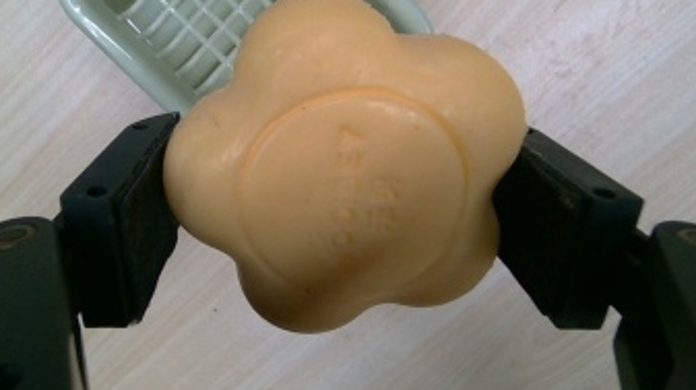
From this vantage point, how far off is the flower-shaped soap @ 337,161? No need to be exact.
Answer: About 7 centimeters.
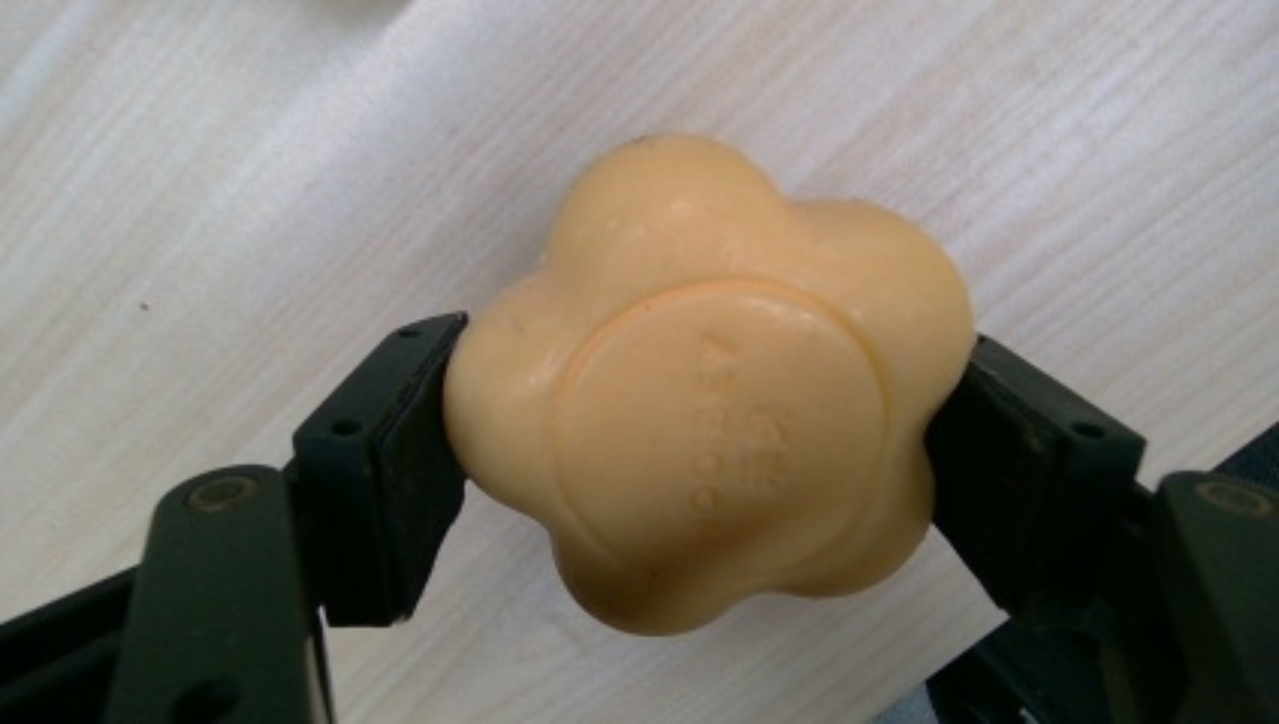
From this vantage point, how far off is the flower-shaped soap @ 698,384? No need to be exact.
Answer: About 7 centimeters.
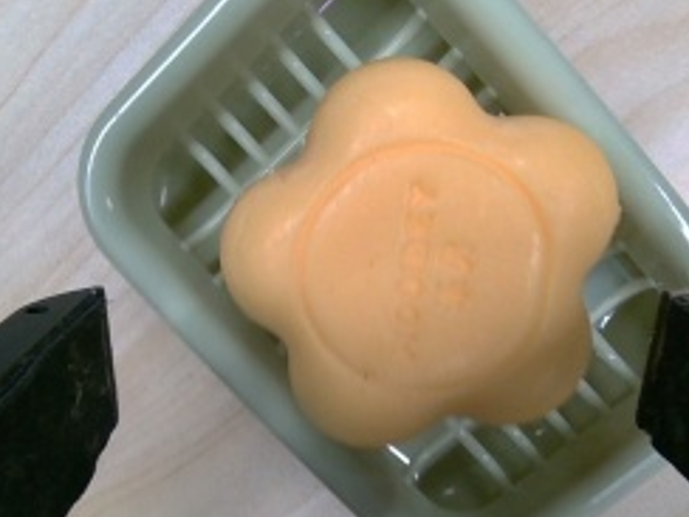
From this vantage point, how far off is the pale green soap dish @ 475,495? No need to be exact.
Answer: About 14 centimeters.
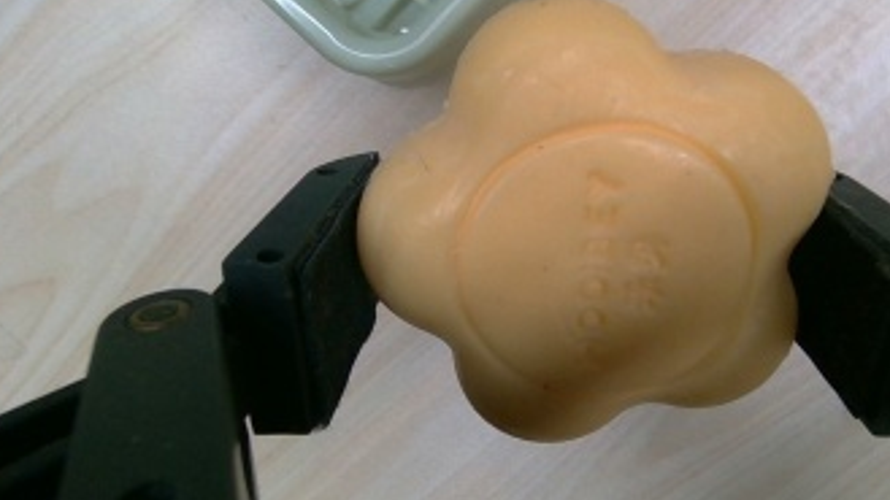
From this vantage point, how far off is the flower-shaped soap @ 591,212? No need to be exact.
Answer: About 7 centimeters.
